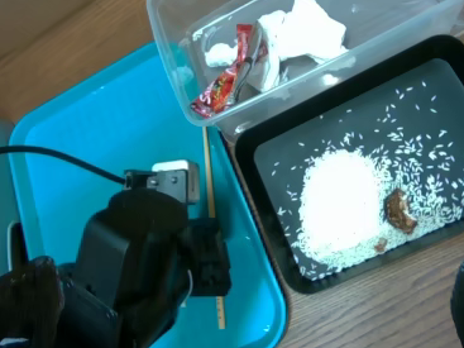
Does the TCP fall short of the chopstick after 24 cm along its heading?
(a) No
(b) Yes
Answer:
b
How big is the sideways gap from the hand to the chopstick, and which way?
(a) left by 6 cm
(b) right by 6 cm
Answer:
a
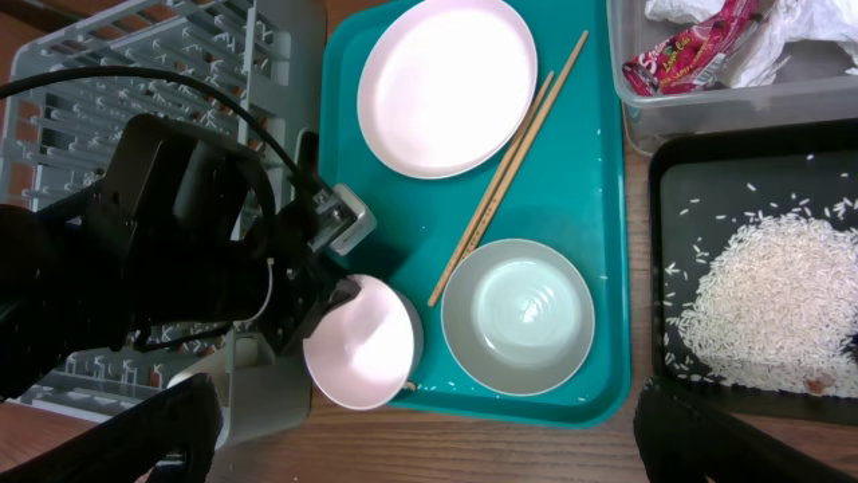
Does the TCP fall short of the chopstick at <487, 208> after 80 cm along its heading?
(a) Yes
(b) No
Answer:
b
How big is the sideways gap from the hand to the chopstick at <487, 208>, and which way?
(a) left by 6 cm
(b) right by 6 cm
Answer:
b
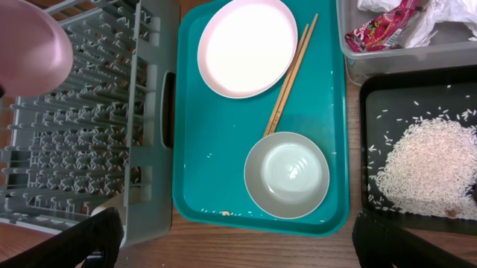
Does the TCP fall short of the white bowl at <287, 171> after 50 cm along its heading?
(a) Yes
(b) No
Answer:
b
How big is the sideways gap from the hand to the chopstick at <305, 38>, and which way?
(a) left by 11 cm
(b) right by 11 cm
Answer:
b
